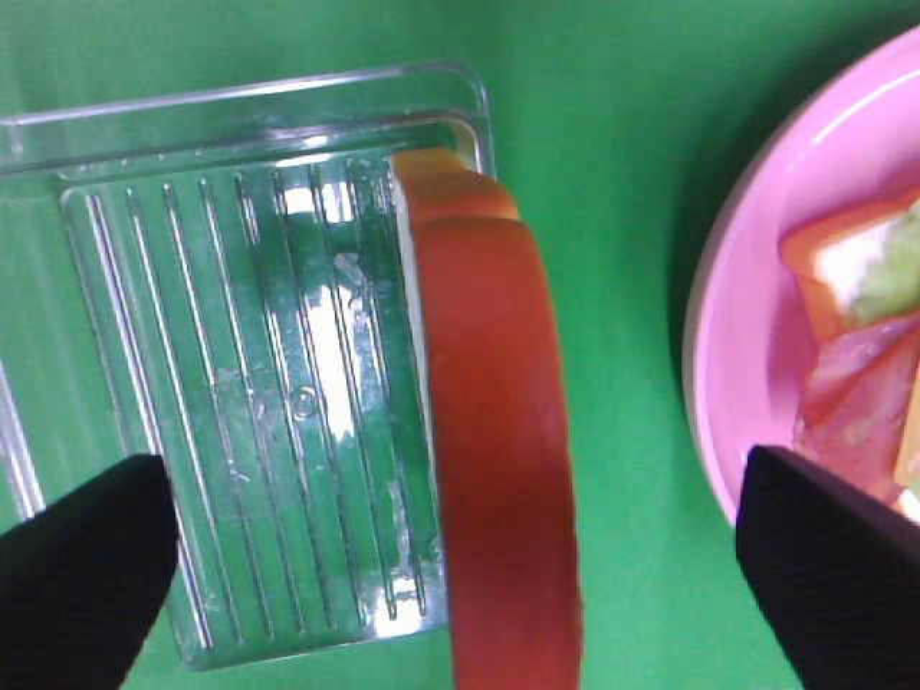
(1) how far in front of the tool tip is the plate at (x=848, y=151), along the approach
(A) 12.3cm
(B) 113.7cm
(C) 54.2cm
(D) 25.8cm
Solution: A
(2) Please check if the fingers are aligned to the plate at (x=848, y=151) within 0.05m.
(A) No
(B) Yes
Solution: A
